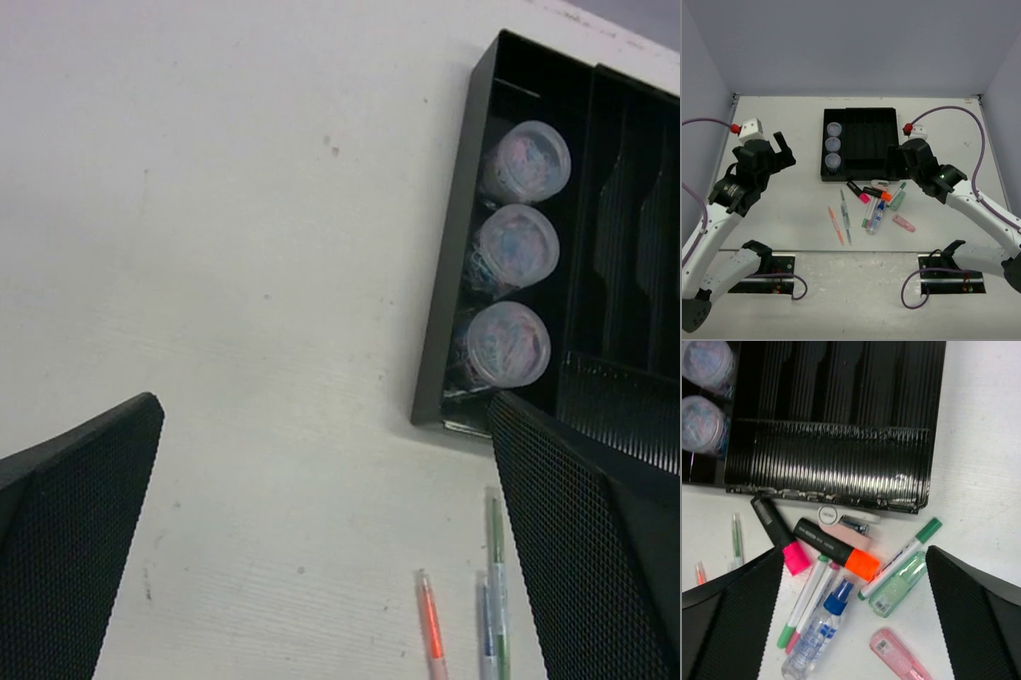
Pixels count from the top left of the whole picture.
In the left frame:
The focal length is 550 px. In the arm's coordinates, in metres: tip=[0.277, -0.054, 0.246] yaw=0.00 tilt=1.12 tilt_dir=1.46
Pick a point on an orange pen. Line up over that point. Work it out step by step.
Orange pen: pixel (429, 623)
Going straight down, the gripper lands at: (249, 469)
Error right in the image ≈ 0.128 m
Error up in the image ≈ -0.101 m
Image right, in the arm's axes = (cos(yaw), sin(yaw)) = (cos(0.00), sin(0.00)) = (1.000, 0.000)
Image up, in the arm's axes = (-sin(yaw), cos(yaw)) = (0.000, 1.000)
Move = error right × image right + error up × image up = 0.128 × (1.000, 0.000) + (-0.101) × (0.000, 1.000) = (0.128, -0.101) m
New position = tip + move = (0.277, -0.054) + (0.128, -0.101) = (0.405, -0.155) m
Length of the move = √(0.128² + (-0.101)²) = 0.163 m
Lined up already (within 0.02 m)? 0.163 ≥ 0.02, so no
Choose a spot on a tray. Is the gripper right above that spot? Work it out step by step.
Tray: pixel (447, 324)
Going straight down, the gripper lands at: (249, 469)
Error right in the image ≈ 0.126 m
Error up in the image ≈ 0.098 m
Image right, in the arm's axes = (cos(yaw), sin(yaw)) = (cos(0.00), sin(0.00)) = (1.000, 0.000)
Image up, in the arm's axes = (-sin(yaw), cos(yaw)) = (0.000, 1.000)
Move = error right × image right + error up × image up = 0.126 × (1.000, 0.000) + 0.098 × (0.000, 1.000) = (0.126, 0.098) m
New position = tip + move = (0.277, -0.054) + (0.126, 0.098) = (0.403, 0.044) m
Length of the move = √(0.126² + 0.098²) = 0.160 m
Lined up (within 0.02 m)? 0.160 ≥ 0.02, so no
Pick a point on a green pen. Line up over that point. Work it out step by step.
Green pen: pixel (493, 567)
Going straight down, the gripper lands at: (249, 469)
Error right in the image ≈ 0.178 m
Error up in the image ≈ -0.067 m
Image right, in the arm's axes = (cos(yaw), sin(yaw)) = (cos(0.00), sin(0.00)) = (1.000, 0.000)
Image up, in the arm's axes = (-sin(yaw), cos(yaw)) = (0.000, 1.000)
Move = error right × image right + error up × image up = 0.178 × (1.000, 0.000) + (-0.067) × (0.000, 1.000) = (0.178, -0.067) m
New position = tip + move = (0.277, -0.054) + (0.178, -0.067) = (0.455, -0.121) m
Length of the move = √(0.178² + (-0.067)²) = 0.190 m
Lined up already (within 0.02 m)? 0.190 ≥ 0.02, so no
